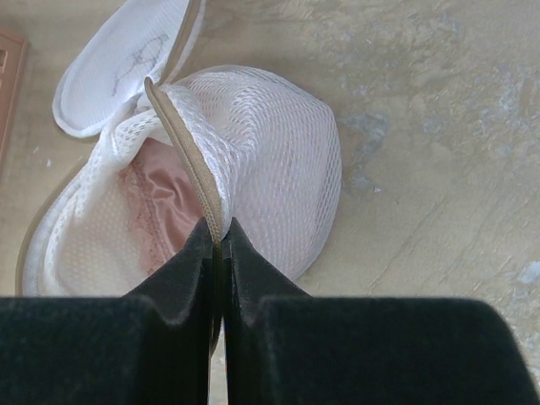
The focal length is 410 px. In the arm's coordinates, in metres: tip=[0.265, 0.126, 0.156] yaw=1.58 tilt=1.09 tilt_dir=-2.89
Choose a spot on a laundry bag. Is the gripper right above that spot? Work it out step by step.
Laundry bag: pixel (216, 149)
Spot straight below the gripper: (311, 232)
Offset right in the image ≈ 0.006 m, ignoring height (the point only appears left of the landing spot because of the viewpoint)
Offset up in the image ≈ 0.025 m
Image right, in the arm's axes = (cos(yaw), sin(yaw)) = (cos(1.58), sin(1.58)) = (-0.009, 1.000)
Image up, in the arm's axes = (-sin(yaw), cos(yaw)) = (-1.000, -0.009)
Move = offset right * image right + offset up * image up = 0.006 * (-0.009, 1.000) + 0.025 * (-1.000, -0.009) = (-0.025, 0.006) m
New position = tip + move = (0.265, 0.126) + (-0.025, 0.006) = (0.240, 0.132) m
Distance to move = sqrt((-0.025)^2 + 0.006^2) = 0.026 m
Lined up (within 0.02 m)? 0.026 >= 0.02, so no
